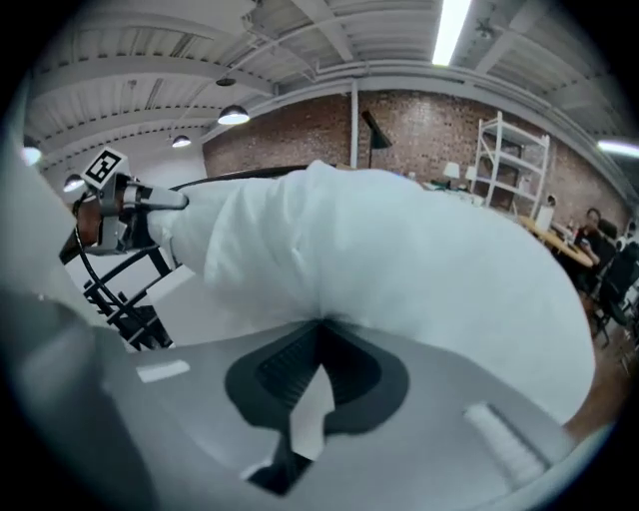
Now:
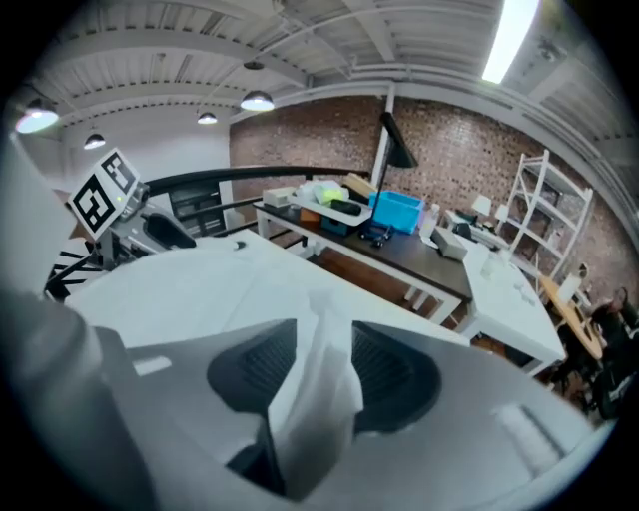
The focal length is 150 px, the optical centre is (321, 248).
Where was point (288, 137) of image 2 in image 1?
[263, 146]
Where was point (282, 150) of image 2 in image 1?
[260, 159]
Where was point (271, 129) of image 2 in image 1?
[245, 141]
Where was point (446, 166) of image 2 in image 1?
[414, 144]
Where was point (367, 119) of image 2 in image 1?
[336, 116]
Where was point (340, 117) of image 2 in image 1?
[311, 119]
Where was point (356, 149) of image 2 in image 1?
[331, 145]
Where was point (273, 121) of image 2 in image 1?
[246, 133]
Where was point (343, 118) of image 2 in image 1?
[314, 119]
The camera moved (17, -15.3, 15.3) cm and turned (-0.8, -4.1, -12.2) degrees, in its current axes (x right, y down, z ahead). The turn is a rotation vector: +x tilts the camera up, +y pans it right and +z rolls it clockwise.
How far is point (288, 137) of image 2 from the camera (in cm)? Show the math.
In image 1: (263, 146)
Lens distortion: too large to triangulate
Estimated depth ≈ 309.9 cm
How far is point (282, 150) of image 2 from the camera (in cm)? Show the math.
In image 1: (260, 159)
Lens distortion: too large to triangulate
Estimated depth ≈ 335.0 cm
